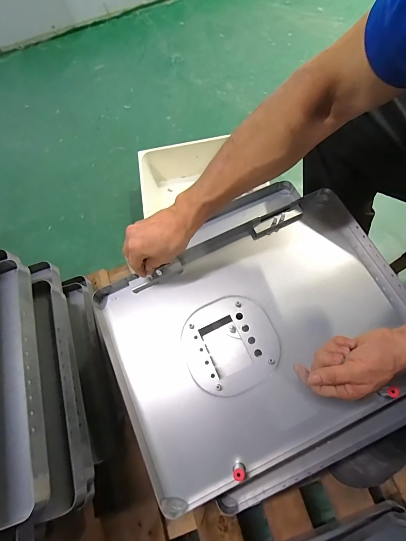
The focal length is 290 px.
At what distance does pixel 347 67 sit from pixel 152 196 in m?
0.688

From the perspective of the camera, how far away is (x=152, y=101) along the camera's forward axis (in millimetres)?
1140

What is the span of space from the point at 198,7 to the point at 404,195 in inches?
51.11

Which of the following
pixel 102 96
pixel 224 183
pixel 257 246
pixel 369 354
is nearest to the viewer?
pixel 369 354

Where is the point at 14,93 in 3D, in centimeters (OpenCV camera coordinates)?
(-71.3, -67.3, 125.1)

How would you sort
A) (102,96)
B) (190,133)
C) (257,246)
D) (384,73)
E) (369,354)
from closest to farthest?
1. (384,73)
2. (369,354)
3. (257,246)
4. (190,133)
5. (102,96)

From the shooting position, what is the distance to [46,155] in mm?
1111

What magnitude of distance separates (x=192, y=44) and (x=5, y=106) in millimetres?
754

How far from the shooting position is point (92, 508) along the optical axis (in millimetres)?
576

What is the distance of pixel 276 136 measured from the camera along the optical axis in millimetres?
331

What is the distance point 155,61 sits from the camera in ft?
3.965

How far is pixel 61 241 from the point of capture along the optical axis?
0.969 meters

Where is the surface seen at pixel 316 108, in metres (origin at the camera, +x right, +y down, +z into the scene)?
(0.121, -0.168, 0.309)

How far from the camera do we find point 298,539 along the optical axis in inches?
18.76

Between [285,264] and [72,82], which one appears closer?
[285,264]

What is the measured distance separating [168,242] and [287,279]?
0.701 feet

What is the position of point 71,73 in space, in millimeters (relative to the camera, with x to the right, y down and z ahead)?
(-500, -759, 1252)

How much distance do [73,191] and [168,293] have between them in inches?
27.82

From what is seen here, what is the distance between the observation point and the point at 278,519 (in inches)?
19.70

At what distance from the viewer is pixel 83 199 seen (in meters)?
1.018

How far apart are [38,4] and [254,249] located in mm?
1453

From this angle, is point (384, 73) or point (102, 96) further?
point (102, 96)

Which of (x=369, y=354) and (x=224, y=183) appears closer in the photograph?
(x=369, y=354)
